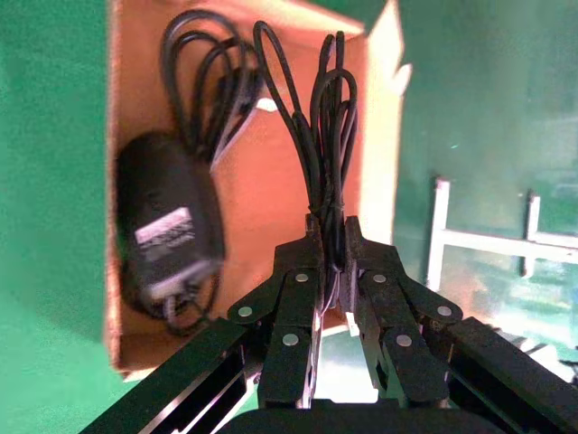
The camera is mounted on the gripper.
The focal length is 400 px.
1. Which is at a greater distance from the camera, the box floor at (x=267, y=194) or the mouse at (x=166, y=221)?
The box floor
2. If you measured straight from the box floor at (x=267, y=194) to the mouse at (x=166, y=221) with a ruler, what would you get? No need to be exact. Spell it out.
Ninety millimetres
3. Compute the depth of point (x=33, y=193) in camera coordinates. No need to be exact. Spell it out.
Two hundred thirty-one millimetres
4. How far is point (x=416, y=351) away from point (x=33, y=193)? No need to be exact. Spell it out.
Two hundred thirty-two millimetres
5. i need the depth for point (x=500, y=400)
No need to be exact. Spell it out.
Eighty millimetres
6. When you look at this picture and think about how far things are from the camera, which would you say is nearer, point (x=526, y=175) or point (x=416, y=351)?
Point (x=416, y=351)
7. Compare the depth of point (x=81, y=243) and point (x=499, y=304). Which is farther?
Point (x=499, y=304)
